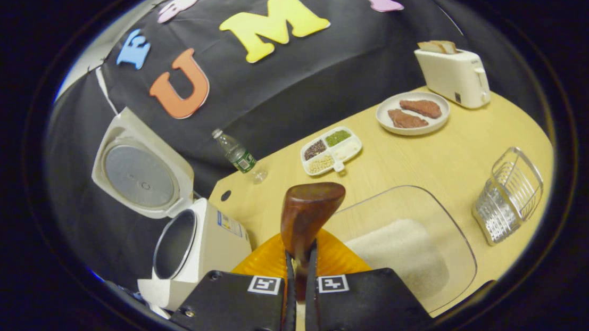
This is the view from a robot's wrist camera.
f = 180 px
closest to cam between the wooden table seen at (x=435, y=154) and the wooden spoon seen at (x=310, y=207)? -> The wooden spoon
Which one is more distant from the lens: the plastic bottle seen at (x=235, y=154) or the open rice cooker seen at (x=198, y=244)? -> The plastic bottle
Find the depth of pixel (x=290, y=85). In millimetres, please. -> 561 millimetres
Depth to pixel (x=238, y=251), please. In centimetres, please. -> 25.4 centimetres
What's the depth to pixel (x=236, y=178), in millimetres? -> 684 millimetres
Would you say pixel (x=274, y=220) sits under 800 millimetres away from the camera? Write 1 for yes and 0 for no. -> 1
